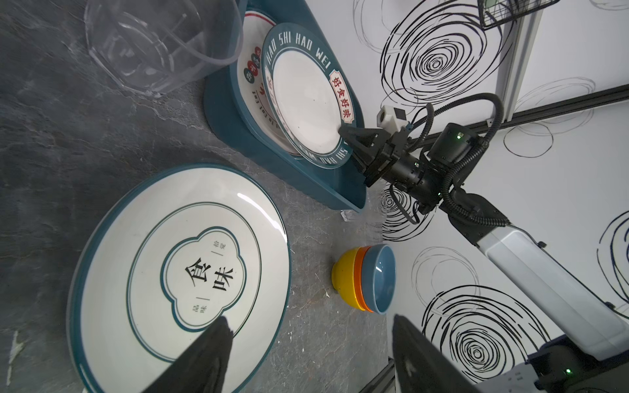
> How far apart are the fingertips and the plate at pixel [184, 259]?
Around 15.0 cm, I'd say.
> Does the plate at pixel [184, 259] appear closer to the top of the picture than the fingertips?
Yes.
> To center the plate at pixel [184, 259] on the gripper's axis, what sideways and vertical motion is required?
It's 11.1 cm left and 4.3 cm down.
